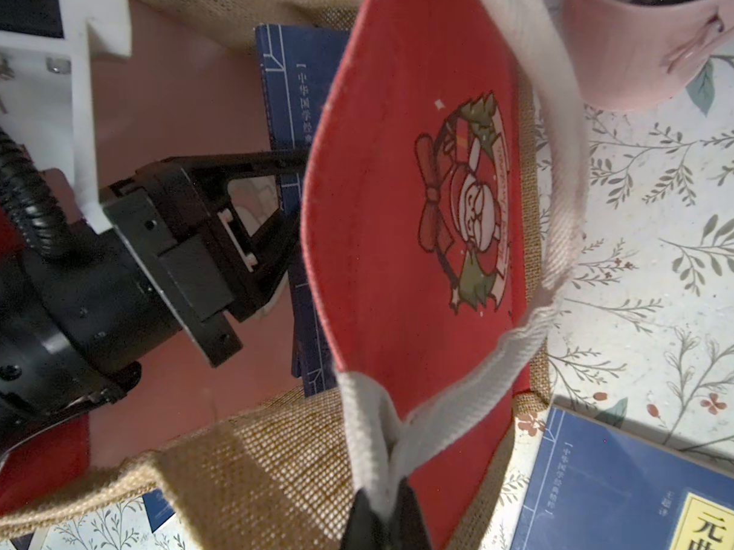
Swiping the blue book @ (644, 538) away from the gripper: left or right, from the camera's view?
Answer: right
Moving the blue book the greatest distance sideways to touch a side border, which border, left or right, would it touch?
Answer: left
